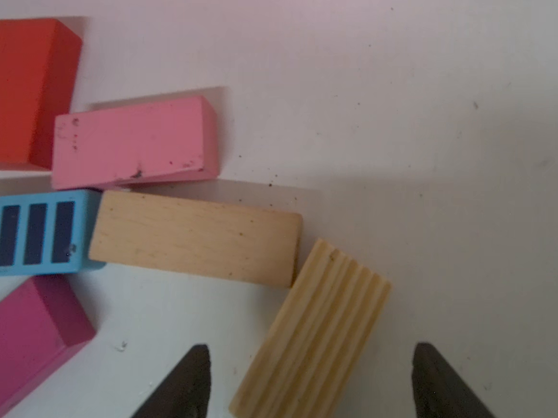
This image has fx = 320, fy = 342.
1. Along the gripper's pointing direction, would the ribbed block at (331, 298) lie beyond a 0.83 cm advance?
yes
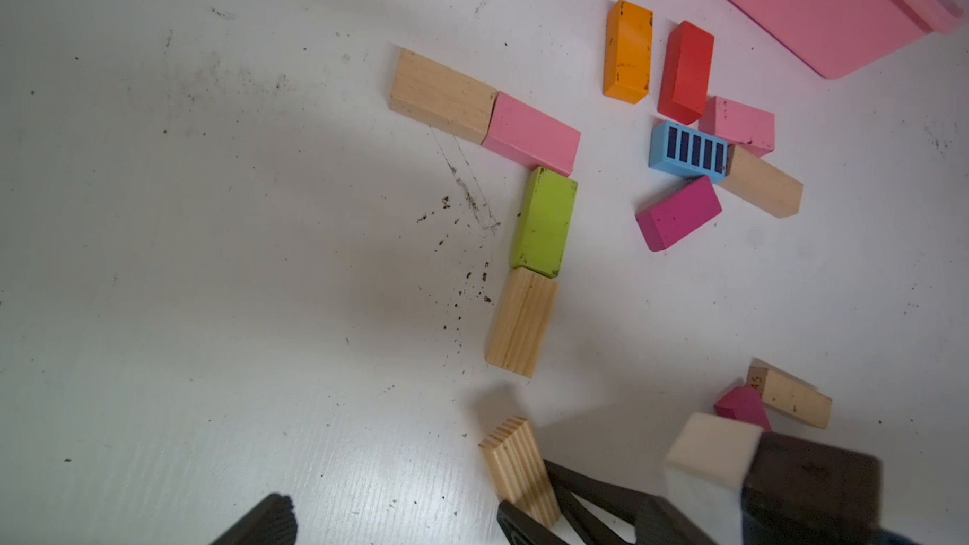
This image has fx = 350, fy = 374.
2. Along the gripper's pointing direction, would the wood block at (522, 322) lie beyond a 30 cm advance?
no
